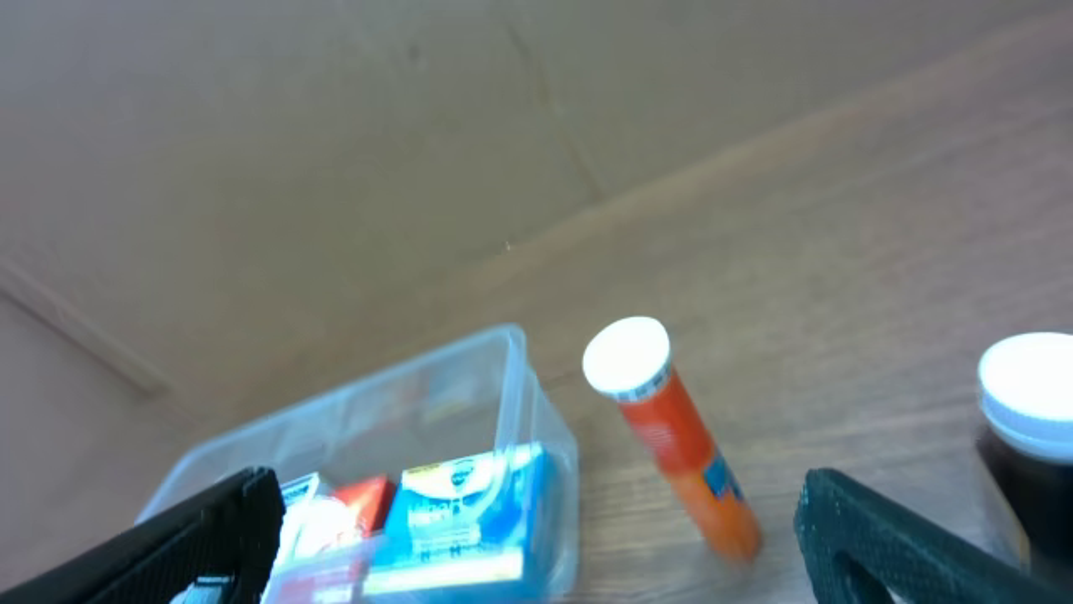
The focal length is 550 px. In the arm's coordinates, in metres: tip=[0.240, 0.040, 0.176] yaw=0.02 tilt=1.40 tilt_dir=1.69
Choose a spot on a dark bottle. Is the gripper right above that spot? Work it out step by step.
Dark bottle: pixel (1031, 400)
Where the gripper would land: below the picture
Offset right in the picture: about 0.107 m
Offset up in the picture: about 0.047 m
Picture right, in the arm's axes = (cos(yaw), sin(yaw)) = (cos(0.02), sin(0.02)) = (1.000, 0.020)
Picture up, in the arm's axes = (-sin(yaw), cos(yaw)) = (-0.020, 1.000)
Move = offset right * picture right + offset up * picture up = 0.107 * (1.000, 0.020) + 0.047 * (-0.020, 1.000) = (0.106, 0.049) m
New position = tip + move = (0.240, 0.040) + (0.106, 0.049) = (0.346, 0.089) m
Distance to move = sqrt(0.106^2 + 0.049^2) = 0.117 m
Lined up (within 0.02 m)? 0.117 >= 0.02, so no
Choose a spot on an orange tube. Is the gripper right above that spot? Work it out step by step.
Orange tube: pixel (679, 440)
Where the gripper would land: below the picture
Offset right in the picture: about 0.009 m
Offset up in the picture: about 0.084 m
Picture right, in the arm's axes = (cos(yaw), sin(yaw)) = (cos(0.02), sin(0.02)) = (1.000, 0.020)
Picture up, in the arm's axes = (-sin(yaw), cos(yaw)) = (-0.020, 1.000)
Move = offset right * picture right + offset up * picture up = 0.009 * (1.000, 0.020) + 0.084 * (-0.020, 1.000) = (0.007, 0.084) m
New position = tip + move = (0.240, 0.040) + (0.007, 0.084) = (0.247, 0.124) m
Distance to move = sqrt(0.007^2 + 0.084^2) = 0.084 m
Lined up (within 0.02 m)? 0.084 >= 0.02, so no
